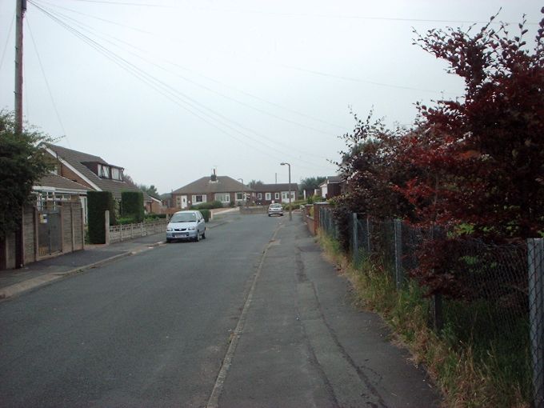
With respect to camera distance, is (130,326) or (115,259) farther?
(115,259)

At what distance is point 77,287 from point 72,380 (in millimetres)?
7132

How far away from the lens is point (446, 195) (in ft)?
15.9

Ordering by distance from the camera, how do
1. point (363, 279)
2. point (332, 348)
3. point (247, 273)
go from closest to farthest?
point (332, 348) < point (363, 279) < point (247, 273)

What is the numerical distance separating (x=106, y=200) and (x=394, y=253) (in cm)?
1797

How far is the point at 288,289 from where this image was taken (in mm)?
10617

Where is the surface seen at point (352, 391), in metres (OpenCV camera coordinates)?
(0.77, 1.79, 4.62)

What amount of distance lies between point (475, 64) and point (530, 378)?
2.87 m

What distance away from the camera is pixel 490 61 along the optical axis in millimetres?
4699

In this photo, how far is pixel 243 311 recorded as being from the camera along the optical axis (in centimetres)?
858

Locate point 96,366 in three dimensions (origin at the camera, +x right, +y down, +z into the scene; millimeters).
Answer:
(-2059, 1900, 5676)

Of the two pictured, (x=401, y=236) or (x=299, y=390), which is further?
(x=401, y=236)

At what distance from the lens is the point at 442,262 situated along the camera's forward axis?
476 centimetres

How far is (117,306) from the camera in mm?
9242

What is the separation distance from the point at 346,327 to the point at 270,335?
1087 millimetres

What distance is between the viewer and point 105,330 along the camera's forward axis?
24.1ft

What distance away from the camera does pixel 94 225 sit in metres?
23.0

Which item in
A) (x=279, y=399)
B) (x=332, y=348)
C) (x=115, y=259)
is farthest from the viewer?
(x=115, y=259)

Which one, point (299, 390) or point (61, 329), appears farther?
point (61, 329)

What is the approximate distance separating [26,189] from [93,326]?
8417 millimetres

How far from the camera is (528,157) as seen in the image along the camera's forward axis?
4398 millimetres

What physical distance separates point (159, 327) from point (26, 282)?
6497mm

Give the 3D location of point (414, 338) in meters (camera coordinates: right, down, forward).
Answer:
(1.65, 1.55, 5.58)
